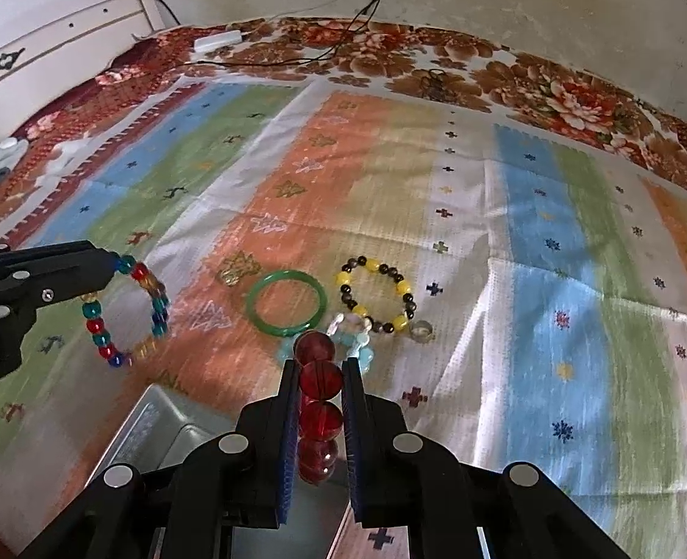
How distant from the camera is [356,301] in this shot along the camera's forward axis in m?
0.343

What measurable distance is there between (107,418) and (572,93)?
3.364ft

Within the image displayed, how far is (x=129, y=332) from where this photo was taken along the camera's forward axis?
0.980 feet

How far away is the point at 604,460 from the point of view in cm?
23.3

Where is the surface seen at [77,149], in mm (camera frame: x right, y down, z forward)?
(-495, -246, 541)

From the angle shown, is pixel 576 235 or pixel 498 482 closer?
pixel 498 482

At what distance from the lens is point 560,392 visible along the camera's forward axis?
28.0cm

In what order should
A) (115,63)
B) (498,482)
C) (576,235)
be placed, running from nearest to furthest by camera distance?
(498,482)
(576,235)
(115,63)

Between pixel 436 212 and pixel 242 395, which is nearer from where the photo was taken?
pixel 242 395

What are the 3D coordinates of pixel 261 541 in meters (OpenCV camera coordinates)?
(-0.051, 0.169, 0.194)

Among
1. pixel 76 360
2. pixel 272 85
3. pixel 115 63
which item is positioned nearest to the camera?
pixel 76 360

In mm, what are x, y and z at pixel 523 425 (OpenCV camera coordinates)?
(147, 116, 262)

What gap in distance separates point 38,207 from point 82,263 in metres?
0.490

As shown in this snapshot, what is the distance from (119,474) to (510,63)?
100.3 cm

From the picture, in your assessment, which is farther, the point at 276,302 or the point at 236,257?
the point at 236,257

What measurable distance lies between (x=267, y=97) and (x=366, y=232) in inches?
16.69

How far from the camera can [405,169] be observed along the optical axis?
0.491 meters

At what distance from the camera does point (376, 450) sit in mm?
77

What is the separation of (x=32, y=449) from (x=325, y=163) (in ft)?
1.570

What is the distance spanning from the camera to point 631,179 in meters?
0.557

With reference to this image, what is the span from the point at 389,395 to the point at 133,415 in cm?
18.6

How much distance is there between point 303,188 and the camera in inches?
18.05

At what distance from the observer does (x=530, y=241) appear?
0.402 meters
